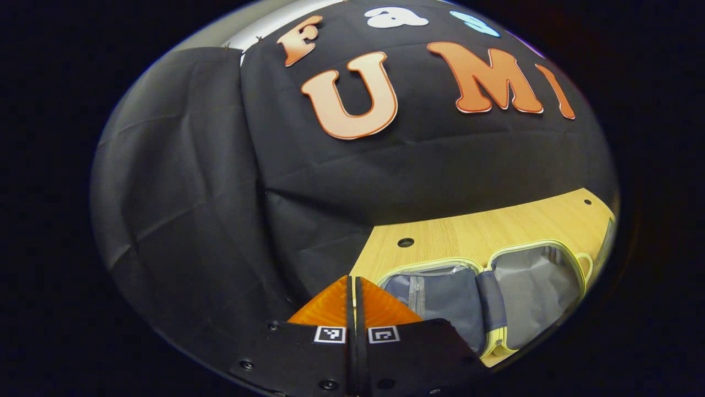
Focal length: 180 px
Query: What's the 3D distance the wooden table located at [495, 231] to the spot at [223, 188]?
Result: 93.0 centimetres
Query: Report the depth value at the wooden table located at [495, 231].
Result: 40.5 centimetres
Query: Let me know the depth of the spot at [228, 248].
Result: 47.3 centimetres
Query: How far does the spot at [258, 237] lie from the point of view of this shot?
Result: 58.9 centimetres
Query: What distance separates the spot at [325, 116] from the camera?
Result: 53.7 centimetres
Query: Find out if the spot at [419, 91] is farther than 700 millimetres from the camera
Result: no
